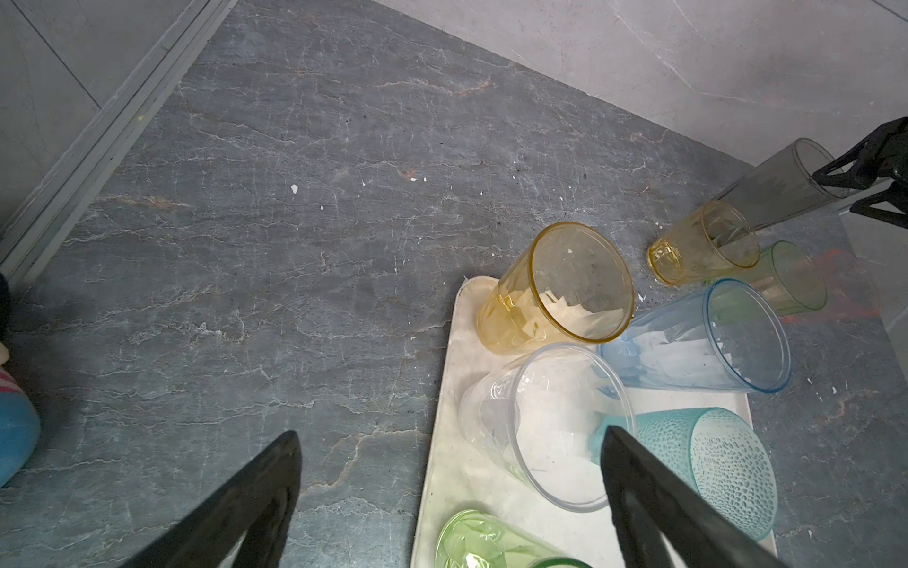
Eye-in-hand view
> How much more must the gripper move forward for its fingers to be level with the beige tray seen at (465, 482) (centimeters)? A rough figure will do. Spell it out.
eleven centimetres
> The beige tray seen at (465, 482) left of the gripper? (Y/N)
N
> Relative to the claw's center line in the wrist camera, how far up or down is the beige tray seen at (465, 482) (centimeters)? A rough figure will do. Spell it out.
down nineteen centimetres
